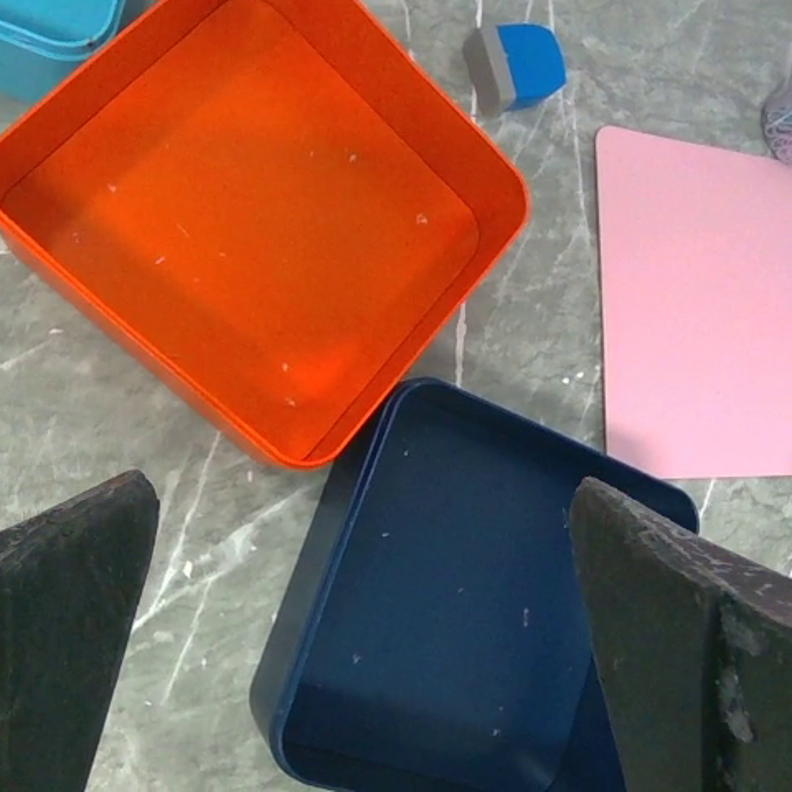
### teleop check: sideways distance from claw to the orange tray at [248, 188] in metres? Format: JSON Positive means right.
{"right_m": -0.067}

### How far laterally do the gripper fingers have to travel to be aligned with the navy tray at [428, 685] in metres? Format: JSON Count right as positive.
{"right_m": 0.026}

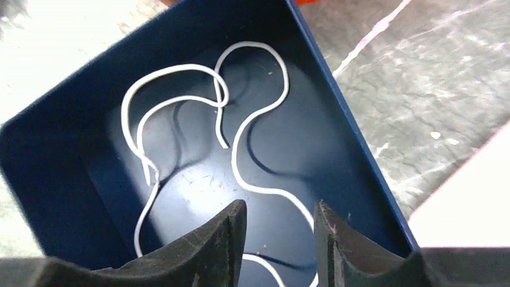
### teleop check: sideways distance from claw to the navy tray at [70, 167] in metres? Format: JSON Positive means right.
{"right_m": -0.149}

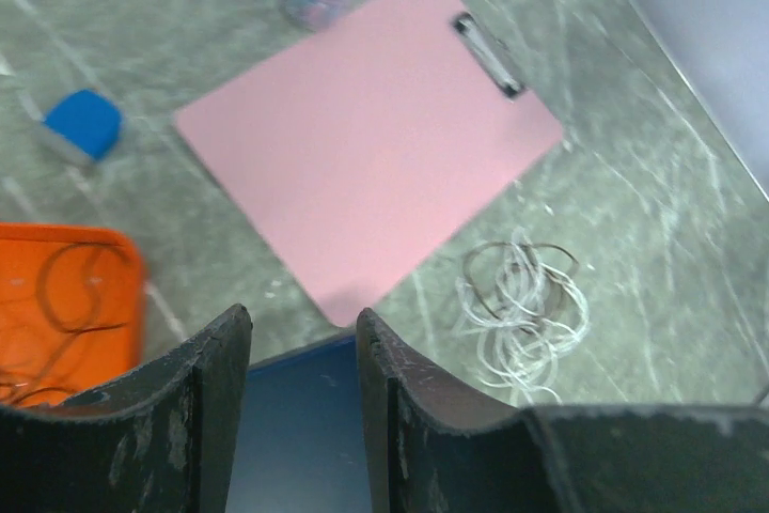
### teleop check: sideways distance from claw to the orange tray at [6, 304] in metres? Format: JSON Count right as positive.
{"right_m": -0.208}

